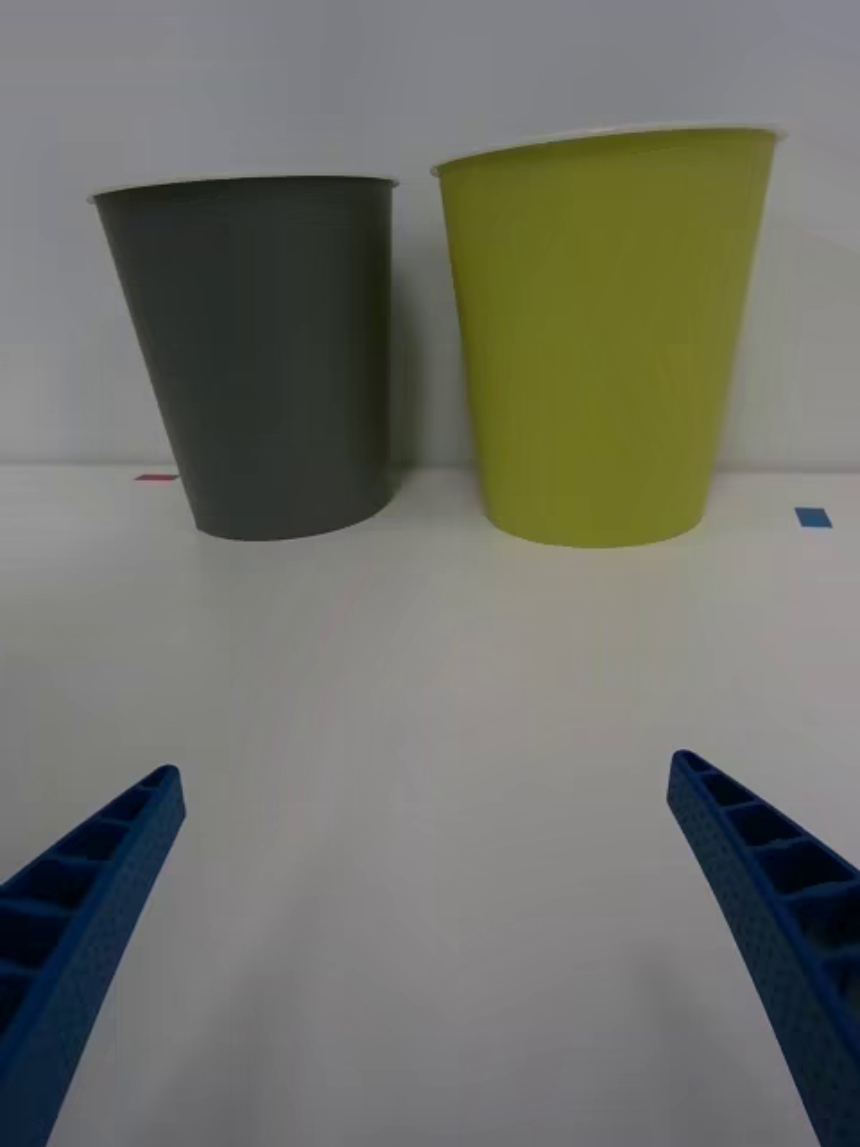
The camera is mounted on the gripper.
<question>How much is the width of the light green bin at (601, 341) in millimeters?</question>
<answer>About 169 mm.</answer>
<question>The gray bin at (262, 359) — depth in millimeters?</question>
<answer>About 445 mm.</answer>
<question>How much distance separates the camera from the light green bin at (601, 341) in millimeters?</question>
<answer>About 393 mm.</answer>
